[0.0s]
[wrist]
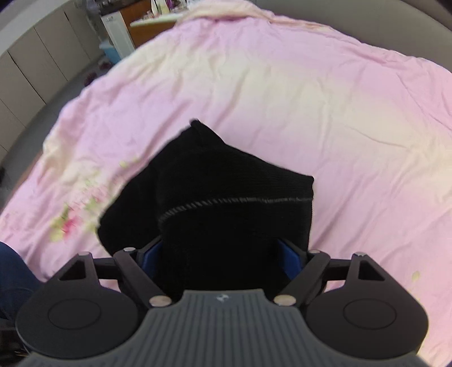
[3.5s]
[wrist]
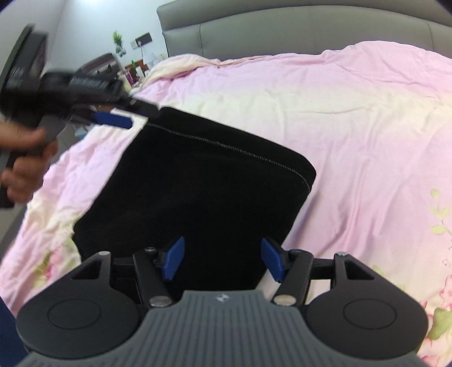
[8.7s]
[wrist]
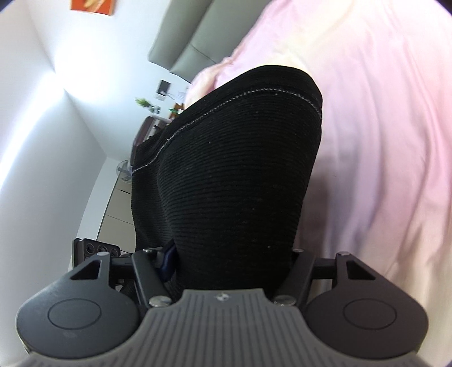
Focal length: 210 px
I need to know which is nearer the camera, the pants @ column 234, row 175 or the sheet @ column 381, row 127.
the pants

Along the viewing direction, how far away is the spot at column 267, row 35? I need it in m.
0.491 metres

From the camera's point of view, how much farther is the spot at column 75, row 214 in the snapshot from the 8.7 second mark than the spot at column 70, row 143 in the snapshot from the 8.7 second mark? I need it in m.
0.493 metres

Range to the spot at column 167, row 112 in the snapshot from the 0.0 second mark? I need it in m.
0.432 metres

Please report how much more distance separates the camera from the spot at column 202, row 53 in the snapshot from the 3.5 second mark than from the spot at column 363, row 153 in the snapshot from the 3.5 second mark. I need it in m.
0.722 metres

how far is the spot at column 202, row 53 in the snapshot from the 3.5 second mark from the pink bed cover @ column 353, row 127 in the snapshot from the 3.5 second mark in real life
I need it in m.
1.022 metres

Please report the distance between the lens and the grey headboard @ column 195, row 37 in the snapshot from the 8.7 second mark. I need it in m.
0.975 metres

